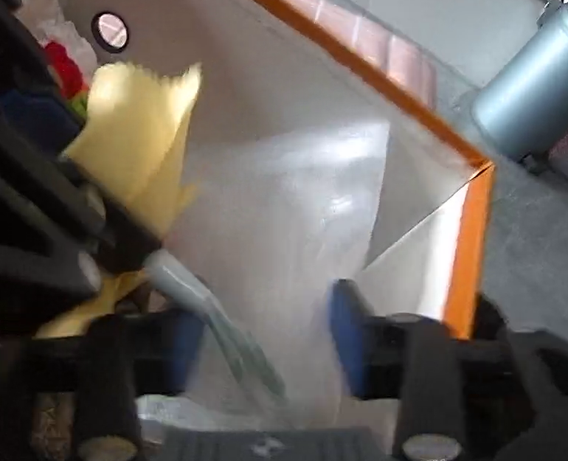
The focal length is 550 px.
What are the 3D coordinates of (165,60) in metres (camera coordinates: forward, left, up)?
(0.239, 0.054, 0.077)

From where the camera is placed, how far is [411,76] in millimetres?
466

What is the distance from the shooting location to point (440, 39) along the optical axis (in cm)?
138.9

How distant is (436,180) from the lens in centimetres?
23.1

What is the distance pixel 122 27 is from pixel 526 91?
1.235 metres

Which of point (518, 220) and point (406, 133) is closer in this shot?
point (406, 133)

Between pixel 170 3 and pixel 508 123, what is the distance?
1269mm

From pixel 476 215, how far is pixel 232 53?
4.75 inches

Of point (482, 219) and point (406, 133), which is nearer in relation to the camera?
point (482, 219)

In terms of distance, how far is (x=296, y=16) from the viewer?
20.9cm

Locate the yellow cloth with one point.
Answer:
(140, 136)

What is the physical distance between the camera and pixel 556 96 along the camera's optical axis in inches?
47.13

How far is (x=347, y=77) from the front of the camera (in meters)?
0.218

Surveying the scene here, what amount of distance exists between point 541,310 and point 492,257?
16.8 centimetres

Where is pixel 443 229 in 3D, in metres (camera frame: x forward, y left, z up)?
(0.220, -0.065, -0.001)

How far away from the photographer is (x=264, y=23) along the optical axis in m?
0.214

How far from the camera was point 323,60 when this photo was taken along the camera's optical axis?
0.217 meters
